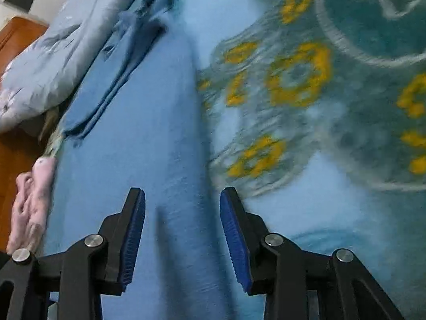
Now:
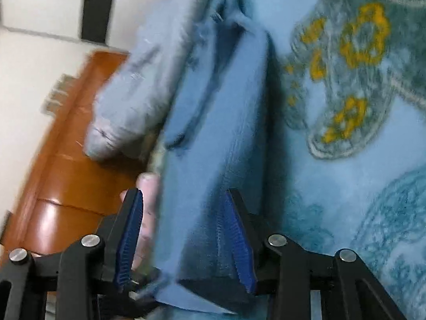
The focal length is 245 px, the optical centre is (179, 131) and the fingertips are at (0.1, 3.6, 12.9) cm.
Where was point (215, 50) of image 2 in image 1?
[131, 43]
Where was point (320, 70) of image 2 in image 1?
[236, 97]
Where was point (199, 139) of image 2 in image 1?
[97, 134]
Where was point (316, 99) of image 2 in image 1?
[226, 127]
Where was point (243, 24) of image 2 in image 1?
[165, 24]
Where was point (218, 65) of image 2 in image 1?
[131, 59]
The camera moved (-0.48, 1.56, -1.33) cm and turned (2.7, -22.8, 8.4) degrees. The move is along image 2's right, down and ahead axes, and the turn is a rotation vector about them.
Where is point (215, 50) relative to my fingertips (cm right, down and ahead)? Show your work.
In image 1: (131, 43)
Lens distortion: small
Without the rotation = (131, 43) rotated by (-2.7, 22.8, -8.4) degrees = (218, 57)
Parallax in y = 57 - 50 = 7 px, too small to triangulate
Depth: about 32.0 cm
Right of the camera: about 5.0 cm
Down from the camera: about -11.0 cm
Offset = (right, down, depth) - fingertips = (5.0, -11.0, 32.0) - (0.1, 3.6, 12.9) = (4.9, -14.6, 19.1) cm
Between the fingers? no
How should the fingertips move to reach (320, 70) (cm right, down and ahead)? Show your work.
In image 1: (236, 97)
Lens distortion: too large to triangulate
Depth: about 13.2 cm
Right of the camera: about 8.8 cm
Down from the camera: about -3.8 cm
Offset = (right, down, depth) - fingertips = (8.8, -3.8, 13.2) - (0.1, 3.6, 12.9) = (8.7, -7.4, 0.3) cm
Between the fingers? no
